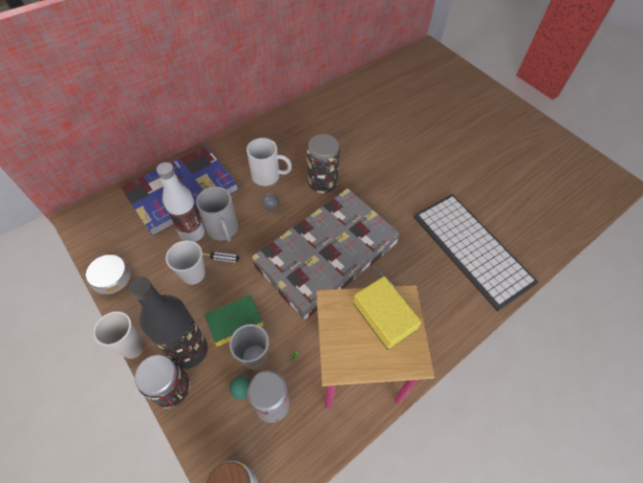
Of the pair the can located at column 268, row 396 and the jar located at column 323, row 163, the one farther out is the jar.
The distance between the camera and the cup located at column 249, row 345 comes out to 896 millimeters.
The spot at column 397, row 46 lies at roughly 1469 millimeters from the camera.
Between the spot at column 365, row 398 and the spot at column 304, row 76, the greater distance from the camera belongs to the spot at column 304, row 76.
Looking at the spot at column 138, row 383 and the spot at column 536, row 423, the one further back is the spot at column 536, row 423.
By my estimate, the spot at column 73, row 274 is 1856 millimeters from the camera.
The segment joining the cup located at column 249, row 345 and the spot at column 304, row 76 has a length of 824 millimeters.
